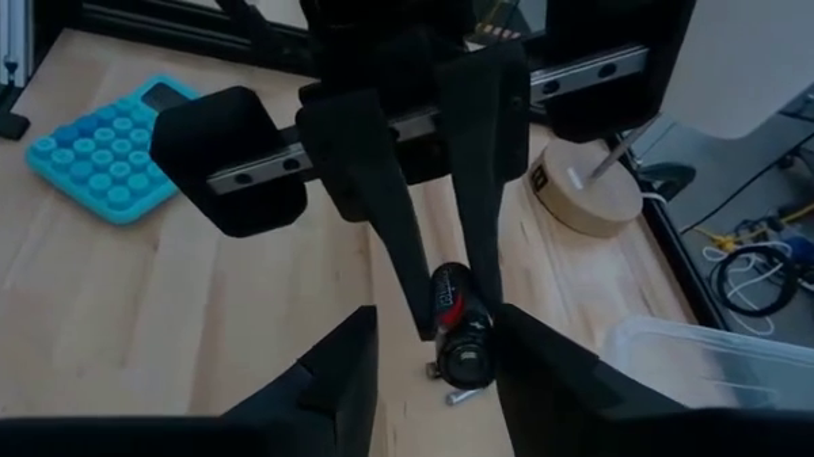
Say how far the tool tip is from the black-and-red battery.
=> 0.9 cm
